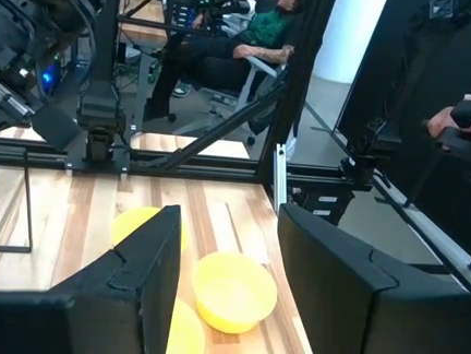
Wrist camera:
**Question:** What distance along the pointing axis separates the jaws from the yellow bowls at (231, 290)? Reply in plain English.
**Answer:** Along the tool axis, the yellow bowls at (231, 290) sits beyond the tool tip by 13.0 inches.

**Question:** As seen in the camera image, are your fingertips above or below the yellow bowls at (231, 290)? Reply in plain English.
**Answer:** In the camera image, the fingertips are above the yellow bowls at (231, 290).

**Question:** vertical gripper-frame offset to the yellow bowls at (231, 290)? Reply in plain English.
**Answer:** The gripper's vertical error to the yellow bowls at (231, 290), expressed in its own frame, is 11.9 inches down.

